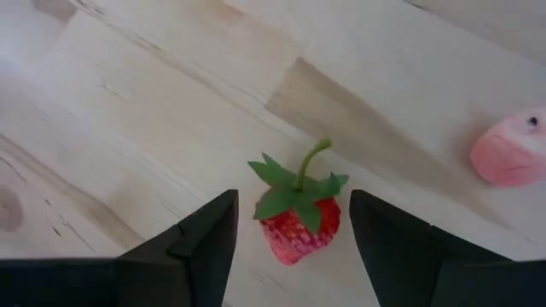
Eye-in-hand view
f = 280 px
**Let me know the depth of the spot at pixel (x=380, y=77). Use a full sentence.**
The z-distance from the camera to the spot at pixel (x=380, y=77) is 13.2 cm.

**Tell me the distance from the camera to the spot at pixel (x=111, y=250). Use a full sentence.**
The spot at pixel (x=111, y=250) is at a depth of 13.5 cm.

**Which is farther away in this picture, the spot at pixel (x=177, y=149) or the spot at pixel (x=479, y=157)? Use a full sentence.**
Between the spot at pixel (x=177, y=149) and the spot at pixel (x=479, y=157), the object deeper in the scene is the spot at pixel (x=177, y=149).

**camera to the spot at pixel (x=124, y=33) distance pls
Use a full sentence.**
The spot at pixel (x=124, y=33) lies at roughly 15.4 cm from the camera.

